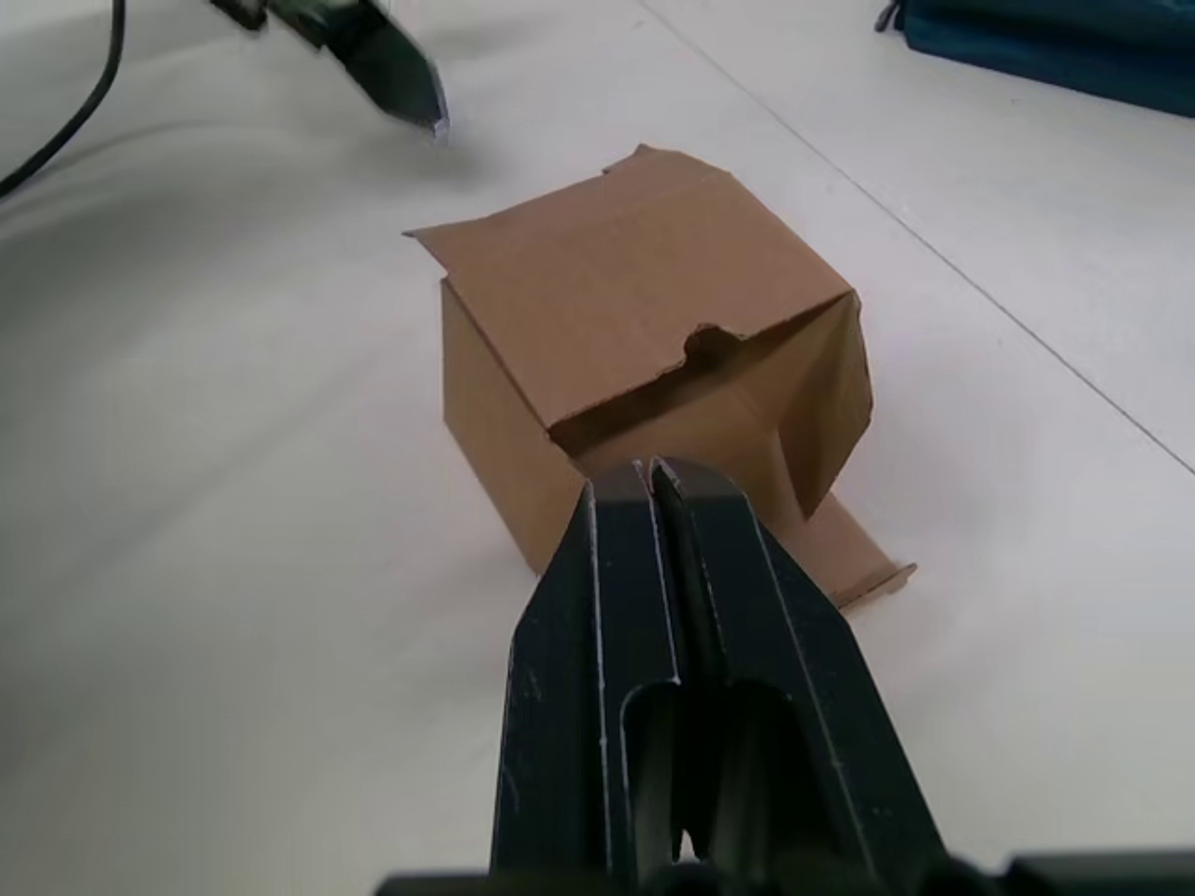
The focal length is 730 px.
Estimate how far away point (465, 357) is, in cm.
21.2
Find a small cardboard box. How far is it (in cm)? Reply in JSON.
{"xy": [637, 312], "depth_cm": 20.2}
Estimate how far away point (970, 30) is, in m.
0.400
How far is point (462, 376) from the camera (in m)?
0.220
